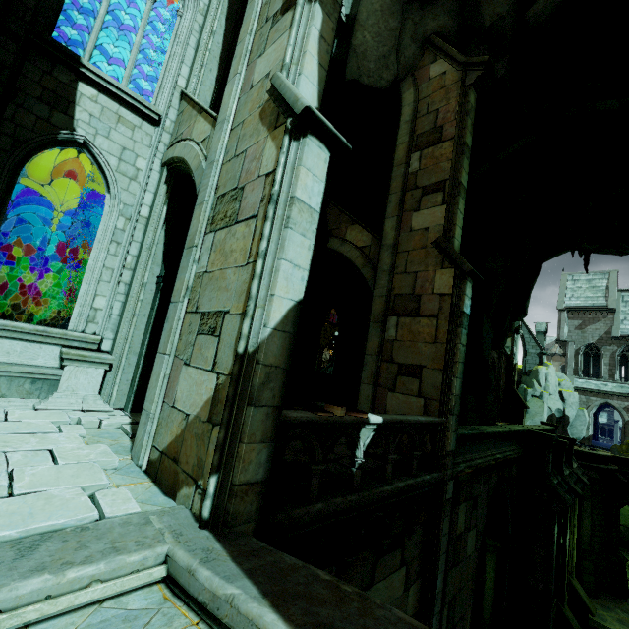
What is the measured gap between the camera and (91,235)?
13.6m

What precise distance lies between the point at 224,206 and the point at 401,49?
34.1ft

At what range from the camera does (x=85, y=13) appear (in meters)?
7.95

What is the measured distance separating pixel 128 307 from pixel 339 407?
5980 mm

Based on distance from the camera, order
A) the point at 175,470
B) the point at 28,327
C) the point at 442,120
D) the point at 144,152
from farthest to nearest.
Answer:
1. the point at 442,120
2. the point at 144,152
3. the point at 28,327
4. the point at 175,470

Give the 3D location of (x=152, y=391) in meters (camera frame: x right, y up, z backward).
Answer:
(-2.56, -1.22, -4.99)

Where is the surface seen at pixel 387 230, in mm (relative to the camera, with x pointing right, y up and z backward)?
(2312, 2653, -9930)

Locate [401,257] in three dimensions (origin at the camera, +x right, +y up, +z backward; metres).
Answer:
(2.61, 1.72, -9.43)

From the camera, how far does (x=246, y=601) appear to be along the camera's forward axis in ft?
7.06

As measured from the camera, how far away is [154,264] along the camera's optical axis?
26.1 feet

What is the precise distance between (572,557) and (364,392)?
20.2 metres

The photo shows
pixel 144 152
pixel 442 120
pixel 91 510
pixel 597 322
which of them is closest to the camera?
pixel 91 510

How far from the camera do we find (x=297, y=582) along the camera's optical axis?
2.41 m

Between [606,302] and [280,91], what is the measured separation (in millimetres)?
48167

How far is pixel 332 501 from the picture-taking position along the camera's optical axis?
181 inches

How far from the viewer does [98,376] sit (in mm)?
7133

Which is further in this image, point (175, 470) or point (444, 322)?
point (444, 322)

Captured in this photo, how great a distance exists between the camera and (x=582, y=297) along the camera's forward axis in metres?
39.3

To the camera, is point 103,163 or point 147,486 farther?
point 103,163

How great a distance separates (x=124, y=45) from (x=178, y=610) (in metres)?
18.2

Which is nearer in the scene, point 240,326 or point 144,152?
point 240,326

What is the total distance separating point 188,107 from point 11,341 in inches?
267

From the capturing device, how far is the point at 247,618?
2.05 m
